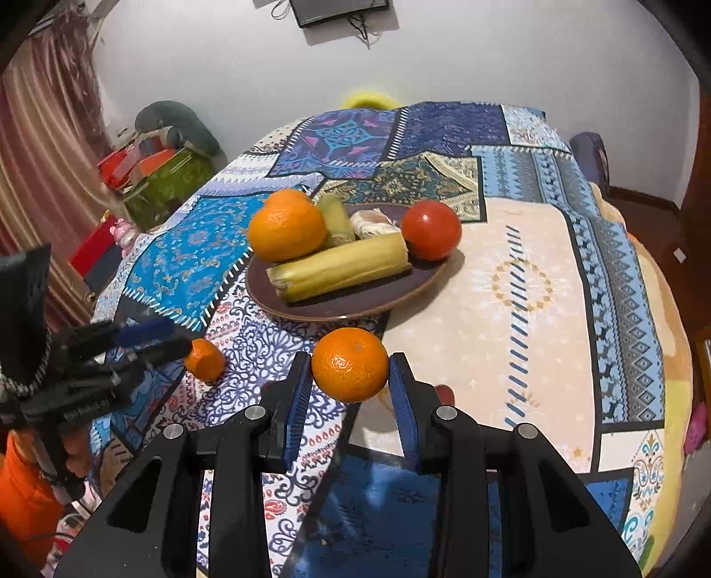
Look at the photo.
distance from camera to point x=392, y=263? A rough figure will do. -> 207 millimeters
How far back from the lens is point x=210, y=366? A rough figure will do. -> 194 millimeters
Calculate the distance from point x=484, y=234 to point x=141, y=436. A rough figure will do. -> 376 millimeters
What distance is point x=484, y=234 from the camera at? A rough figure will do. -> 232 millimeters
